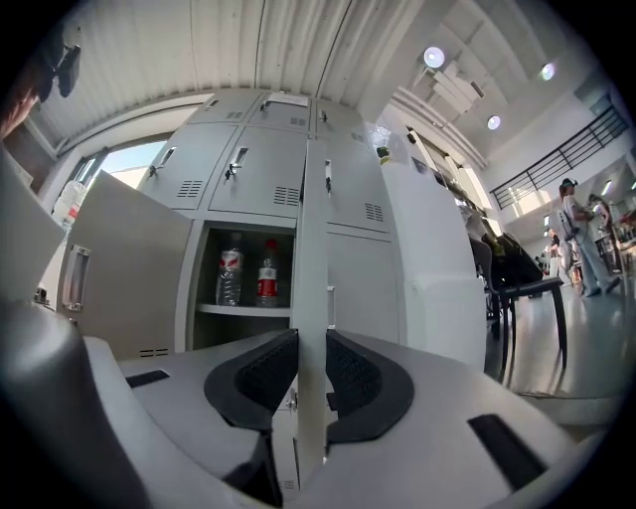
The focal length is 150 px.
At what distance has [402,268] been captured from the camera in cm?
44.1

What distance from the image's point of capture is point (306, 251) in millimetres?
112

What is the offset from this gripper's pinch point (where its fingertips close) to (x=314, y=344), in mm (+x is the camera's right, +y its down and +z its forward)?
(5, 13, -6)

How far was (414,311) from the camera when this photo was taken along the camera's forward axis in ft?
1.291

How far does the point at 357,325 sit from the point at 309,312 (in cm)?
30.2

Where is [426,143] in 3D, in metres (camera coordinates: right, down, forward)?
(2.954, -2.998, 2.984)

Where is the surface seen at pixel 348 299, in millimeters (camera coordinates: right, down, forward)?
(77, 114, 366)

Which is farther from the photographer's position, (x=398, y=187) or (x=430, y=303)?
(x=398, y=187)

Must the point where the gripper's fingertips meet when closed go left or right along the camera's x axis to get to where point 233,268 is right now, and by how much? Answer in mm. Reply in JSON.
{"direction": "left", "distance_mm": 236}

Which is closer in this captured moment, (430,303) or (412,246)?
(430,303)

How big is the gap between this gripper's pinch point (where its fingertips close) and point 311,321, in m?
0.006

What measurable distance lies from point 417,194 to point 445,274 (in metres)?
0.343

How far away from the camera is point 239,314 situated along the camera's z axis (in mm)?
344

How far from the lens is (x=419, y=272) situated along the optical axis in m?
0.431

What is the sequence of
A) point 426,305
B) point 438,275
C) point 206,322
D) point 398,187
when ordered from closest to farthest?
1. point 206,322
2. point 426,305
3. point 438,275
4. point 398,187

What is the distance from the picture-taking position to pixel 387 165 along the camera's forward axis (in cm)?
55.5

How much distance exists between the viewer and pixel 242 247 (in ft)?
1.473

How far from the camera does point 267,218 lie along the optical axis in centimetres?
37.3

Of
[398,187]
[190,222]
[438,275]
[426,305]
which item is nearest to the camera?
[190,222]

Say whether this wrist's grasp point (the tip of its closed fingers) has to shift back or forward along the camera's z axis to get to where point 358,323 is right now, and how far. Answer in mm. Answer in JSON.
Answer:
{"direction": "forward", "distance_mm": 247}

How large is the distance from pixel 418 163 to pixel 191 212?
238.7 centimetres

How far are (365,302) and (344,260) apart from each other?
12.4 cm

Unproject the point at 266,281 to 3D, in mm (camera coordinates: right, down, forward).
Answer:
(-160, 87, 456)

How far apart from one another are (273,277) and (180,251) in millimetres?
275

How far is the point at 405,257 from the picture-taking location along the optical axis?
1.471ft

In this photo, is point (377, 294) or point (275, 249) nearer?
point (377, 294)

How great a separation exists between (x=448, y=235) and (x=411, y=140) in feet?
7.649
